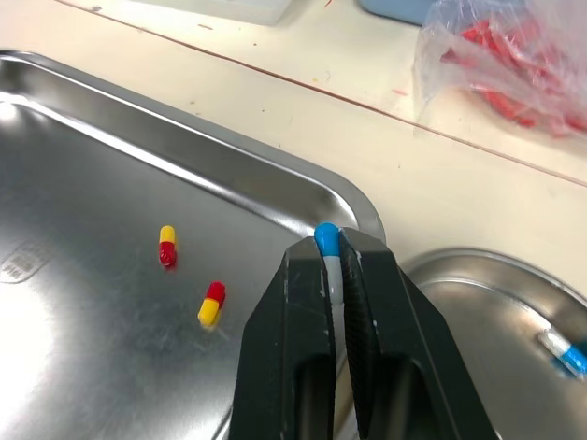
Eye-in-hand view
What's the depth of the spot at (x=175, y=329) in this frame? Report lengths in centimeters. 15.9
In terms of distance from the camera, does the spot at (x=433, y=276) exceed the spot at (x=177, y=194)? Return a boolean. false
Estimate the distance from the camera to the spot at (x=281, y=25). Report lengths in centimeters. 33.5
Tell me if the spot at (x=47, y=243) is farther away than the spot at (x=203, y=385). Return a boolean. true
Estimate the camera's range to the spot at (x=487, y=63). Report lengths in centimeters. 25.6
